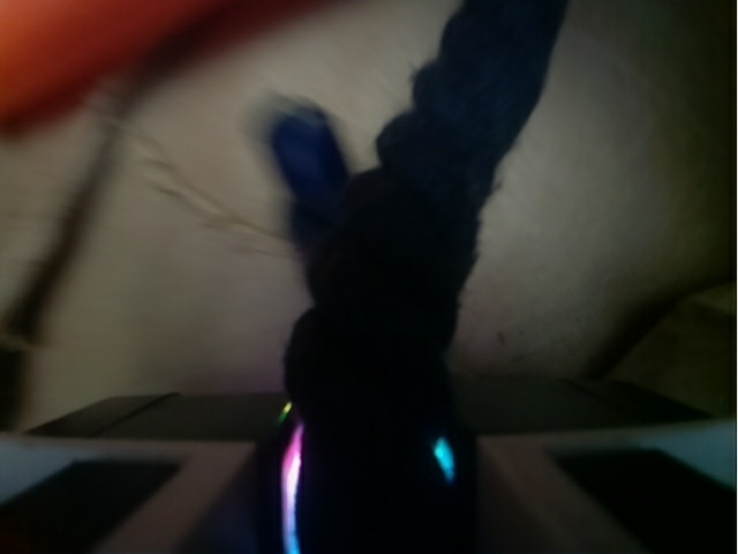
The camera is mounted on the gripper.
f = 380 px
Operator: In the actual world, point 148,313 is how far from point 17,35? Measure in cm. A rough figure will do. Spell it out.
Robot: five centimetres
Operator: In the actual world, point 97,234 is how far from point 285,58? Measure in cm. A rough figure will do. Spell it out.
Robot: five centimetres
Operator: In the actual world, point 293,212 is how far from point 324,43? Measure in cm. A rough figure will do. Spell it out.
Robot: three centimetres
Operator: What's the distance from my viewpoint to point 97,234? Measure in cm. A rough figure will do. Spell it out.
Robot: eight centimetres
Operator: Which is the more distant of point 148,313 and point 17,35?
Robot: point 148,313
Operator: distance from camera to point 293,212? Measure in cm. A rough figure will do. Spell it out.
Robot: eight centimetres
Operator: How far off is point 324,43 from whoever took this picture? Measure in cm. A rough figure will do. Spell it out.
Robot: seven centimetres
